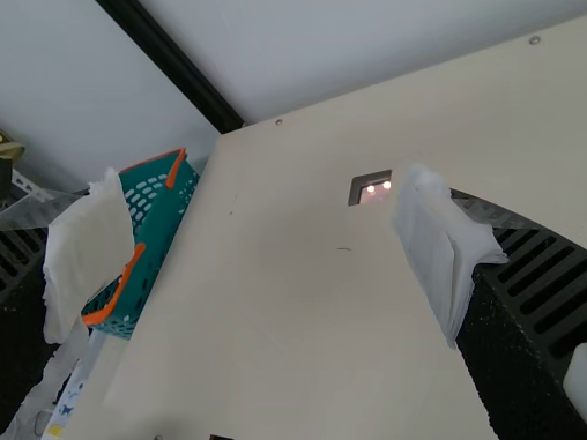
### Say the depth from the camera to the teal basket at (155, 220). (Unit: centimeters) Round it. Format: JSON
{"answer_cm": 81}

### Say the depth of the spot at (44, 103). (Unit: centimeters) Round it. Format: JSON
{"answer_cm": 109}

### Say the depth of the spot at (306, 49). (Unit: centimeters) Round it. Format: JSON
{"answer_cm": 79}

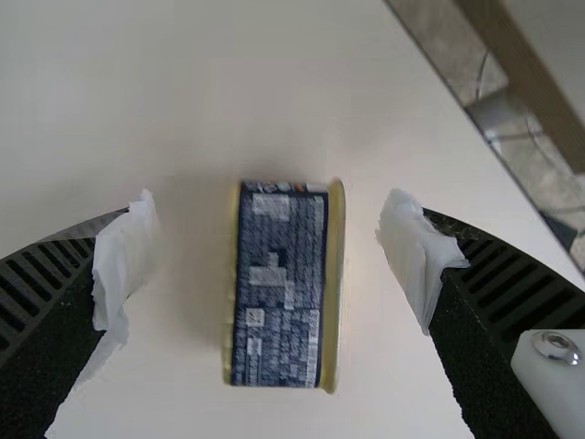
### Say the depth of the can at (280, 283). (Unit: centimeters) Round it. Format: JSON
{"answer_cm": 15}

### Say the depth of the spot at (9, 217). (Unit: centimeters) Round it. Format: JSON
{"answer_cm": 19}

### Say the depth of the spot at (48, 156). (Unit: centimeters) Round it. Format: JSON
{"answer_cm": 19}

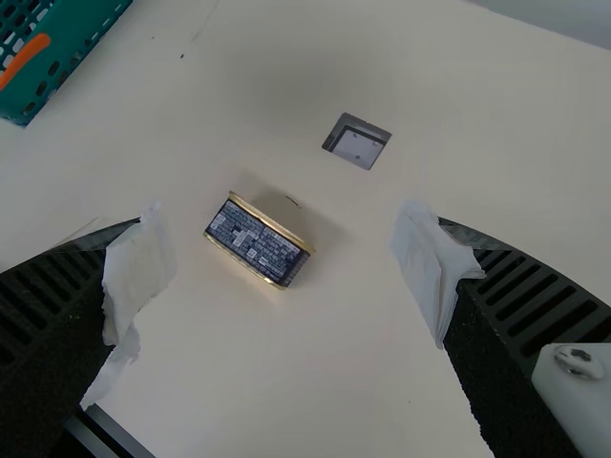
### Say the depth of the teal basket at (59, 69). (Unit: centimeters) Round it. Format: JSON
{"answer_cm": 49}

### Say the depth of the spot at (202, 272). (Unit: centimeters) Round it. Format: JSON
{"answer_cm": 40}

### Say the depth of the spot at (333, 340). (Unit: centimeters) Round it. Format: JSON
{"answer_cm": 36}

